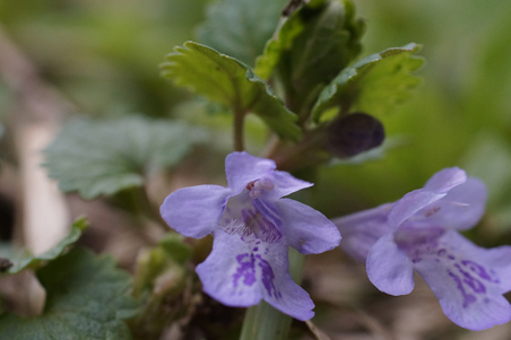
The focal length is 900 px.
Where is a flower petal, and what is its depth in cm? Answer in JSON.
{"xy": [474, 279], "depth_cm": 9.6}
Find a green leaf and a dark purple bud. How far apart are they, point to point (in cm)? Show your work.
Green leaf: pixel (115, 153), depth ~ 11.2 cm
Dark purple bud: pixel (354, 134), depth ~ 9.8 cm
Offset across the image ~ 3.0 cm
Depth offset = 11.2 - 9.8 = 1.4 cm
Distance = sqrt(offset across the image**2 + depth offset**2) = sqrt(3.0**2 + 1.4**2) = 3.3 cm
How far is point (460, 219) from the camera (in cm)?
10.3
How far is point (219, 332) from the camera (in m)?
0.103
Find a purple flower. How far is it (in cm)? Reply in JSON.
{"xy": [440, 251], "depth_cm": 9.9}
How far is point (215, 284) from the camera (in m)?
0.084
